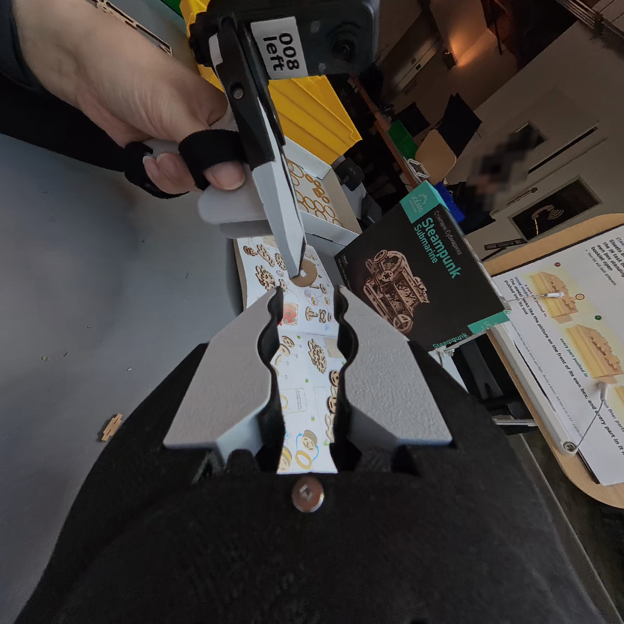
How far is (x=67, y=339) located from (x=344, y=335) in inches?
6.79

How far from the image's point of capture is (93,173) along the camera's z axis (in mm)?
221

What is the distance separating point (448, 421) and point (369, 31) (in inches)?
8.70

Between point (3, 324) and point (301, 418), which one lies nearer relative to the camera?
point (3, 324)

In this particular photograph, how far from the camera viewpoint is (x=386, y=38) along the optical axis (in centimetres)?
453.8

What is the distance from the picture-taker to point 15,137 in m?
0.193

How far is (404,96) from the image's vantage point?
4.838 meters

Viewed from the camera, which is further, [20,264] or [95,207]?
[95,207]

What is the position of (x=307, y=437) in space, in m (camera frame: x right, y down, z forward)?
(-0.004, 0.116, 0.243)

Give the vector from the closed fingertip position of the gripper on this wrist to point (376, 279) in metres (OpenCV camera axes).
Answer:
(0.095, -0.033, 0.227)

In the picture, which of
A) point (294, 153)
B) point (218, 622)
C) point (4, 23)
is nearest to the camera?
point (218, 622)

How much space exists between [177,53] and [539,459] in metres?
4.826

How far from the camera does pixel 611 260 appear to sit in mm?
353

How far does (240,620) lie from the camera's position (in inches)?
1.46

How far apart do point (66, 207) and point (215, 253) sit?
0.114 m

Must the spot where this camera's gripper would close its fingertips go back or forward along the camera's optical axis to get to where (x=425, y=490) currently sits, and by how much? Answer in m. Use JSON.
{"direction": "back", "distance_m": 0.102}

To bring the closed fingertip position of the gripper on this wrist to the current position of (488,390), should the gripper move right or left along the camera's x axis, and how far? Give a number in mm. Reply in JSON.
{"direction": "right", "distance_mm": 824}

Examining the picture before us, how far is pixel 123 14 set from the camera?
350 mm

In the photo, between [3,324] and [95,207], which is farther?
[95,207]

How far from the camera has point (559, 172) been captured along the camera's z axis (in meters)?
3.537

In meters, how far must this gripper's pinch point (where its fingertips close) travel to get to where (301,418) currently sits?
0.148

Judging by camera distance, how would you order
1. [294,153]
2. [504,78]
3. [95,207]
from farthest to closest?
[504,78]
[294,153]
[95,207]

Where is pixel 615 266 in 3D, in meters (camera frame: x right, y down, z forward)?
(0.406, -0.061, 0.350)

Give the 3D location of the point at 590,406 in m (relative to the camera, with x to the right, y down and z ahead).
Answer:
(0.350, 0.118, 0.329)

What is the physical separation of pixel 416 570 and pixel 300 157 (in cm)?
57.0

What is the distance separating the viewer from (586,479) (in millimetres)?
316

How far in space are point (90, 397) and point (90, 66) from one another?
190 millimetres
